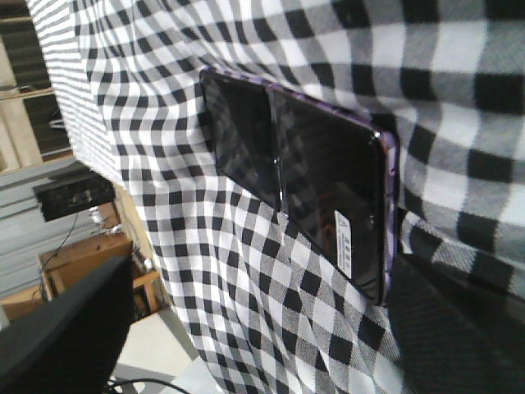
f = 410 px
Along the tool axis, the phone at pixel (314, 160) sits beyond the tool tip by 7.0cm.
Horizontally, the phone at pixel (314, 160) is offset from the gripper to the right.
